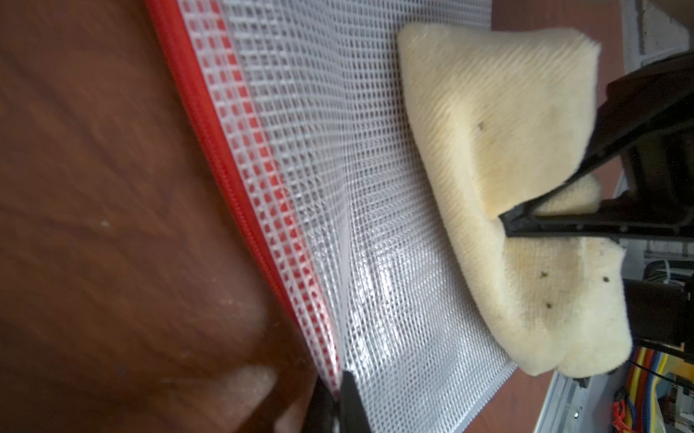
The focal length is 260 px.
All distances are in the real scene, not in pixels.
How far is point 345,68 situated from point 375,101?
0.055 ft

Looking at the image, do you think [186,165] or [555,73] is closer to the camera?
[186,165]

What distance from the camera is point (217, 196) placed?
0.077 metres

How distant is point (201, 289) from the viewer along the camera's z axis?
0.076 meters

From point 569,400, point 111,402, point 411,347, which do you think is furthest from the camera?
point 569,400

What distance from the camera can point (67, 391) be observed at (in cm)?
5.9

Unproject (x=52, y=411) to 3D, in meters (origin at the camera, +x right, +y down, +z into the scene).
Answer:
(-0.069, 0.043, 0.058)

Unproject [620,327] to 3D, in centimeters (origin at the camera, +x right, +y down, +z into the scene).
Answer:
(15.1, 5.8, 14.8)

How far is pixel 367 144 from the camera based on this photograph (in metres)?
0.103

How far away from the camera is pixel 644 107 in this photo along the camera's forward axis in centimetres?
10.4

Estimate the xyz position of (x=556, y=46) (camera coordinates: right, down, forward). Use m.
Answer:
(0.071, -0.054, 0.093)

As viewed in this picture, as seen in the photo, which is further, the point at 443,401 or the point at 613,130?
the point at 443,401

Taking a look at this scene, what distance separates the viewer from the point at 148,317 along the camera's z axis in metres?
0.068

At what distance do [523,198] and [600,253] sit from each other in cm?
6.1

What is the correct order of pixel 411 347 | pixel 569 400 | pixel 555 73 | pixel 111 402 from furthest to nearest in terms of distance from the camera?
1. pixel 569 400
2. pixel 411 347
3. pixel 555 73
4. pixel 111 402

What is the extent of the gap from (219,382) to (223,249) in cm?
3.9

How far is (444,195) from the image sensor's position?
0.110m

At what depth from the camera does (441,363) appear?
13.6 centimetres

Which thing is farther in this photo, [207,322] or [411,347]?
[411,347]

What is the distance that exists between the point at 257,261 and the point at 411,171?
0.075 metres

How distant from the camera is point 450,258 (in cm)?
13.9

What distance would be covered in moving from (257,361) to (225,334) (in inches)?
0.59

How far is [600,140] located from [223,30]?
142 millimetres
